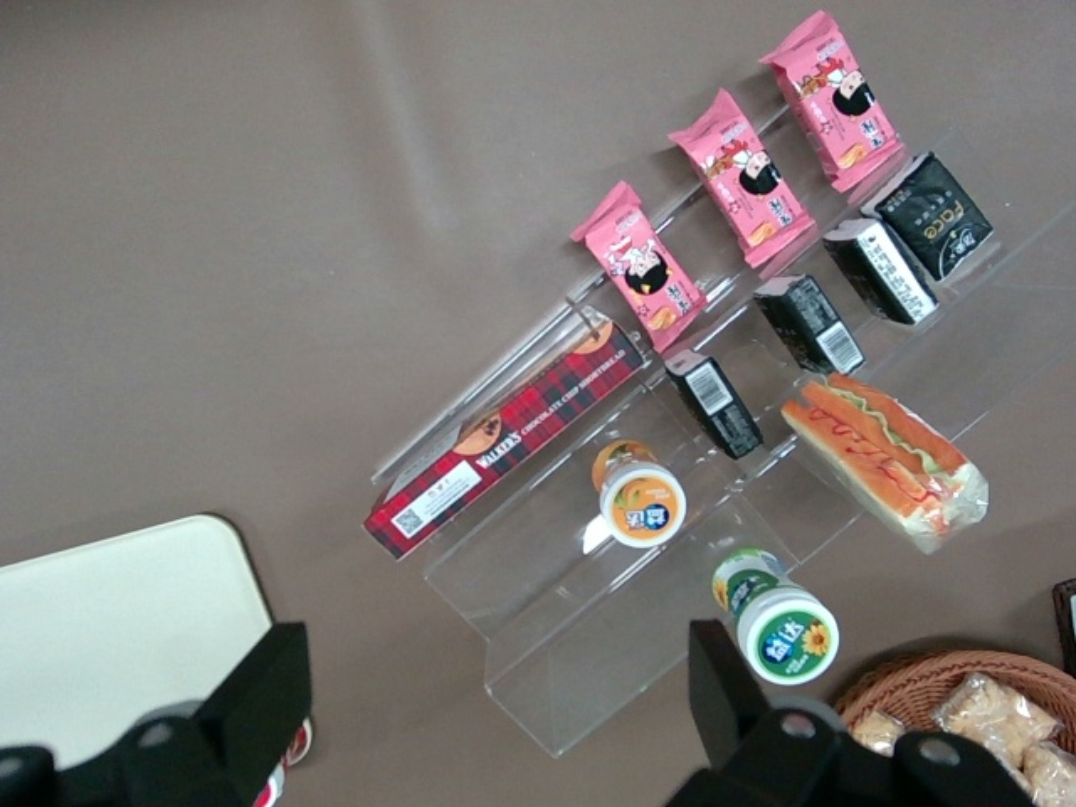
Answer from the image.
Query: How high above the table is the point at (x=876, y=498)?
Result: It's 23.3 centimeters up.
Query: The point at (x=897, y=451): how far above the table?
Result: Its height is 22.3 centimeters.
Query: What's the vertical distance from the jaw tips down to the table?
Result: The tips are 42.8 centimeters up.
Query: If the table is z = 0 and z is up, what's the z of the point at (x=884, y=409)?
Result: Its height is 20.1 centimeters.
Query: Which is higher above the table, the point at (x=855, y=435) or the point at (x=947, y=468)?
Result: It's the point at (x=947, y=468).
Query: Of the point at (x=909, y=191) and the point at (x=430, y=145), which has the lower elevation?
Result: The point at (x=430, y=145) is lower.
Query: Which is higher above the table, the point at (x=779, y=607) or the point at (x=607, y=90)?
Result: The point at (x=779, y=607) is higher.
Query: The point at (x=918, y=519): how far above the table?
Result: It's 24.8 centimeters up.
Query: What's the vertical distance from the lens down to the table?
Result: The camera is at 57.1 centimeters.
